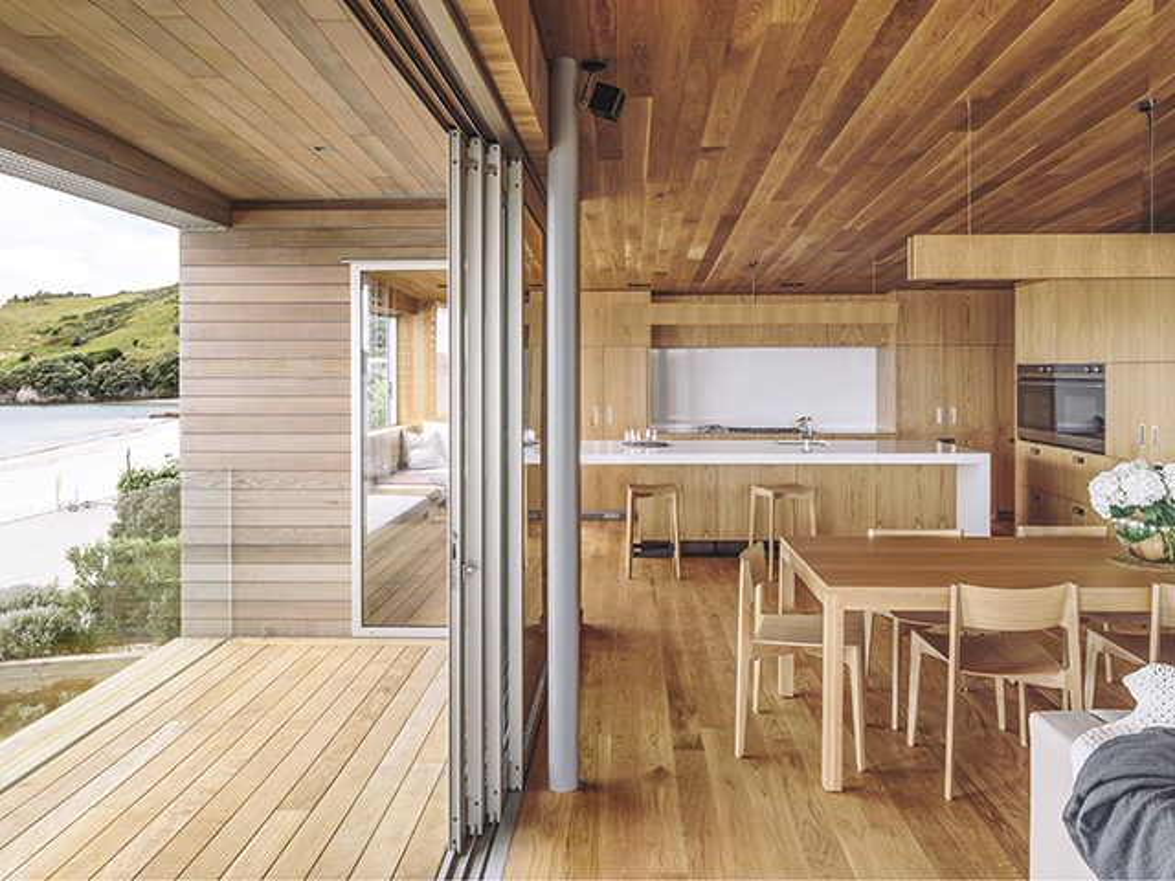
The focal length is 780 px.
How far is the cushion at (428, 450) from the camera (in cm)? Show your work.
Edge pixels: (405, 449), (446, 449)
True size ≈ 24.1 cm
Apparent size = 446 - 405 = 41 px
Distance = focal length * true size / apparent size = 780 * 24.1 / 41 = 458.5 cm
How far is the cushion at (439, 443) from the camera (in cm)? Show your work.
Edge pixels: (446, 421), (447, 463)
True size ≈ 24.8 cm
Apparent size = sqrt((447 - 446)^2 + (463 - 421)^2) = 42 px
Distance = focal length * true size / apparent size = 780 * 24.8 / 42 = 460.6 cm
